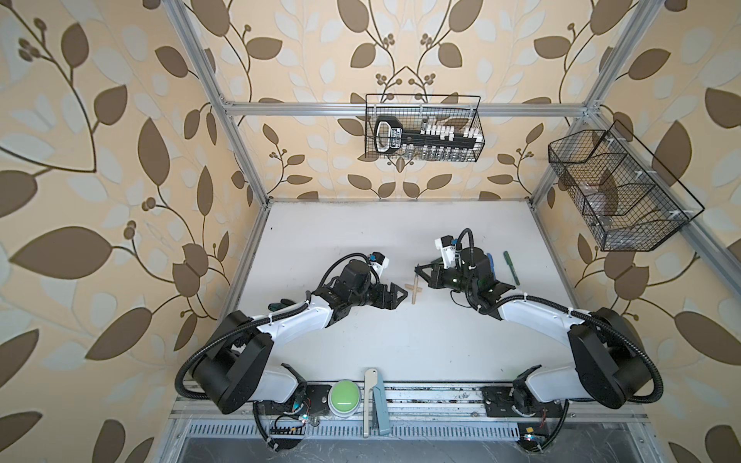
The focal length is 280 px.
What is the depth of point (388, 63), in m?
0.843
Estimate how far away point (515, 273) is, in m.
0.992
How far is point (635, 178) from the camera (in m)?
0.730
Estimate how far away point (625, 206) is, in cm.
74.9
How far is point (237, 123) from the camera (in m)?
0.997
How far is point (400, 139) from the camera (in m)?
0.855
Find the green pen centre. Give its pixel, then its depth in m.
(506, 254), 1.046 m
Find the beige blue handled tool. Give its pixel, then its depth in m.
(374, 382), 0.746 m
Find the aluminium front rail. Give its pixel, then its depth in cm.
(411, 401), 76.3 cm
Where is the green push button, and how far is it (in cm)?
(344, 397), 73.8 cm
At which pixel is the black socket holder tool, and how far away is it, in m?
(389, 136), 0.848 m
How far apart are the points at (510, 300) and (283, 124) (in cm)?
89.7
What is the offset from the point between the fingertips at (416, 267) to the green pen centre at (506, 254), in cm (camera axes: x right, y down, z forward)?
35.5, -2.2, 19.4
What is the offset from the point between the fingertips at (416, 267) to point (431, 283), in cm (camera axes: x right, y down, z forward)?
2.9, 2.8, -9.6
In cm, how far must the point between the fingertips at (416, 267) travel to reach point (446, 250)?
11.4
